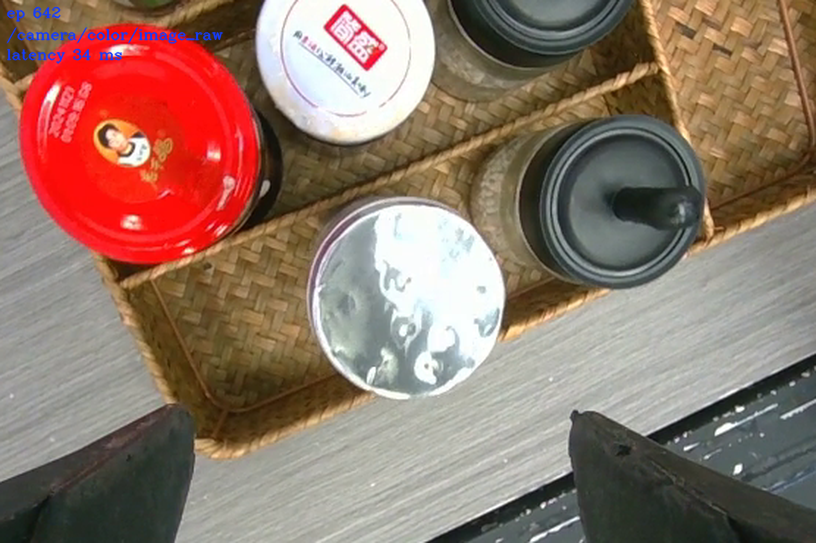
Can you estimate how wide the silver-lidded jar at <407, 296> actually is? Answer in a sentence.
My estimate is 56 mm.
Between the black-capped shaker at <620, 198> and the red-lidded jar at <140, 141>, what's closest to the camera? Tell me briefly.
The red-lidded jar, I think.
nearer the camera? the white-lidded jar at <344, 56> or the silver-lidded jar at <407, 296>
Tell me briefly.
The silver-lidded jar.
